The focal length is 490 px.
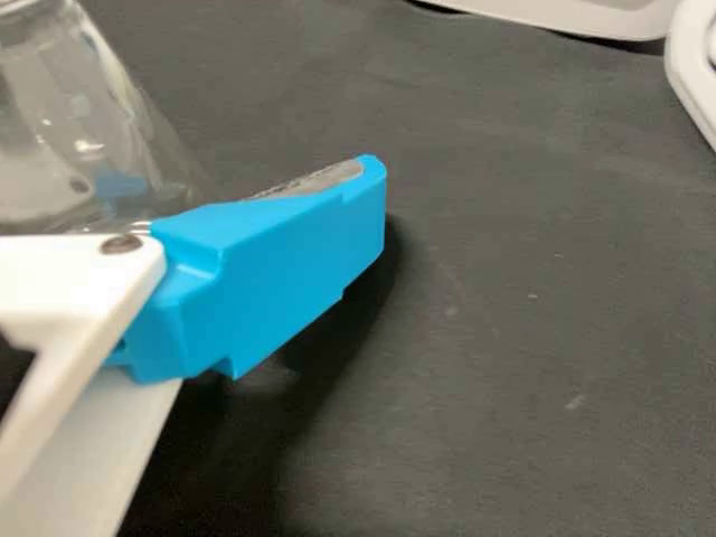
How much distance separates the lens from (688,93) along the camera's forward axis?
243 mm

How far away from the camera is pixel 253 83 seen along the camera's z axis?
246 millimetres

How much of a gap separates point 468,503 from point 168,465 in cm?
8.5

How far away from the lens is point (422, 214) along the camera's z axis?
7.83 inches

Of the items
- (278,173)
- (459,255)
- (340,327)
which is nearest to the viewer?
(340,327)

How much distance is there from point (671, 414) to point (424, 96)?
0.568 feet

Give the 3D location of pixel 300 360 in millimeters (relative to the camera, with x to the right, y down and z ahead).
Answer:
(-17, 30, 159)

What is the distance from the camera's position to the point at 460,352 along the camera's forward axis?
0.535ft

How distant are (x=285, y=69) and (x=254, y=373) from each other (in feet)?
0.554

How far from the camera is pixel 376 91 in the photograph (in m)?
0.247

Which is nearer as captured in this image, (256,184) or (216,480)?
(216,480)

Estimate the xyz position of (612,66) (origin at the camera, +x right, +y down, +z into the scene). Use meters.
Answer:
(0.140, -0.109, 0.266)

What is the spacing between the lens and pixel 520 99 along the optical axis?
247 mm

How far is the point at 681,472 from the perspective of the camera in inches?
5.66

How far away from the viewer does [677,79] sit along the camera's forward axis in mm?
250

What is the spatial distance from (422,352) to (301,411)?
0.044 m

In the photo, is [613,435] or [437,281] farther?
[437,281]

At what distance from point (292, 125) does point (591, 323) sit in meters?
0.152

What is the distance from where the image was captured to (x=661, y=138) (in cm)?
23.3

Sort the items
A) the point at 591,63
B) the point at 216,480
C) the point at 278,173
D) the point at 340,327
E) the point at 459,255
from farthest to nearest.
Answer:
the point at 591,63 → the point at 278,173 → the point at 459,255 → the point at 340,327 → the point at 216,480

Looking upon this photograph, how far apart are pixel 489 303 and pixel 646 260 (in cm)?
6.8

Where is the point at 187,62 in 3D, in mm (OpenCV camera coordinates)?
(-86, -107, 254)

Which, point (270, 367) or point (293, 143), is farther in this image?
point (293, 143)
